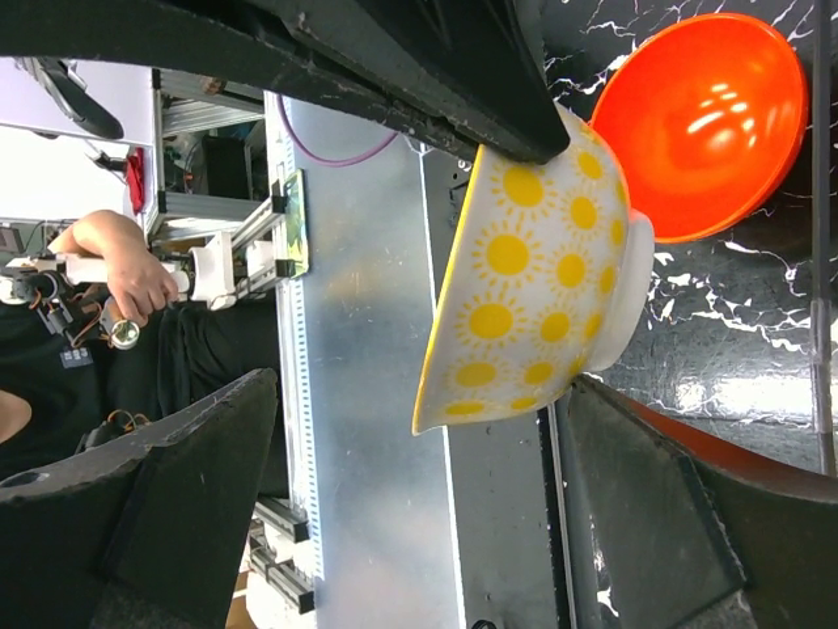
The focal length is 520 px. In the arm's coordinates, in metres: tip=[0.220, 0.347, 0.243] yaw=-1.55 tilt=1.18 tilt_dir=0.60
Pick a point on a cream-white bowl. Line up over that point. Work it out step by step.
Cream-white bowl: pixel (545, 285)
Where the gripper would land: (749, 355)
Gap right in the picture ≈ 0.042 m, after correcting for the viewing angle (in raw pixels, the point is left of the landing spot)
Gap up in the picture ≈ 0.027 m
Picture right, in the arm's axes = (cos(yaw), sin(yaw)) = (cos(-1.55), sin(-1.55)) = (0.021, -1.000)
Picture up, in the arm's axes = (-sin(yaw), cos(yaw)) = (1.000, 0.021)
Move = gap right * picture right + gap up * picture up = 0.042 * (0.021, -1.000) + 0.027 * (1.000, 0.021) = (0.028, -0.041) m
Target = tip + move = (0.220, 0.347) + (0.028, -0.041) = (0.248, 0.306) m
Distance to move = sqrt(0.028^2 + (-0.041)^2) = 0.050 m
Already lined up (within 0.02 m)? 0.050 >= 0.02, so no
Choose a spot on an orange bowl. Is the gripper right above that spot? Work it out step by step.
Orange bowl: pixel (702, 114)
Where the gripper would land: (749, 355)
Gap right in the picture ≈ -0.009 m
Gap up in the picture ≈ 0.134 m
Picture right, in the arm's axes = (cos(yaw), sin(yaw)) = (cos(-1.55), sin(-1.55)) = (0.021, -1.000)
Picture up, in the arm's axes = (-sin(yaw), cos(yaw)) = (1.000, 0.021)
Move = gap right * picture right + gap up * picture up = -0.009 * (0.021, -1.000) + 0.134 * (1.000, 0.021) = (0.134, 0.012) m
Target = tip + move = (0.220, 0.347) + (0.134, 0.012) = (0.354, 0.359) m
Distance to move = sqrt(0.134^2 + 0.012^2) = 0.135 m
Lined up (within 0.02 m)? 0.135 >= 0.02, so no
